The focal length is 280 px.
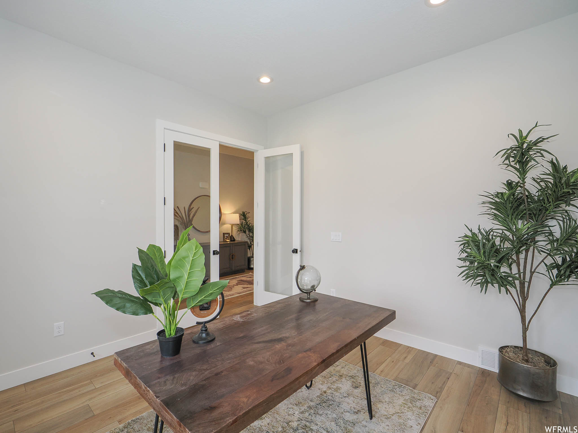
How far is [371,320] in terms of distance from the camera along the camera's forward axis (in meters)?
1.75

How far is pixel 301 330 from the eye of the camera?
1.60m

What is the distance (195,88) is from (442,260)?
127 inches

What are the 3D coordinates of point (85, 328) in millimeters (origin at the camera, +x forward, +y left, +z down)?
(2535, 1835, 1012)

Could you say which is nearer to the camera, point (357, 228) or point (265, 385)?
point (265, 385)

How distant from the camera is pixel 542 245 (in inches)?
84.0

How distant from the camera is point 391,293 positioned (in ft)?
9.84

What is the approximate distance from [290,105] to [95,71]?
7.19 feet

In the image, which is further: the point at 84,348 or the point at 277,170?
the point at 277,170

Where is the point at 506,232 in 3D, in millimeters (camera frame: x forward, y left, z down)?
(2432, -1879, 138)

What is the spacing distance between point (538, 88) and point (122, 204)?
147 inches

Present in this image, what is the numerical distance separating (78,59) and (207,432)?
3.08m

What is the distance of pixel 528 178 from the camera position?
2219 millimetres

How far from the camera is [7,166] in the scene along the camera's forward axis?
7.09 feet

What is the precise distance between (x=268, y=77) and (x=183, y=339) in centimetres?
264

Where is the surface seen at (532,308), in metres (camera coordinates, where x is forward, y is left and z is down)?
(2.24, -1.94, 0.73)

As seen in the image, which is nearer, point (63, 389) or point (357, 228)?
point (63, 389)

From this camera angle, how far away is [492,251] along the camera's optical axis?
2.04 meters

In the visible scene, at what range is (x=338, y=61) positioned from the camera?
2709 mm

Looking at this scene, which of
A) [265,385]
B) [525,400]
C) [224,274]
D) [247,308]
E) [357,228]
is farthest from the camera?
[224,274]

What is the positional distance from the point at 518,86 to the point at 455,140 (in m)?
0.58

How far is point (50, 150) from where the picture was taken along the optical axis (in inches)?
92.7

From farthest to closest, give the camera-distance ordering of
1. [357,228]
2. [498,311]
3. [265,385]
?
[357,228]
[498,311]
[265,385]
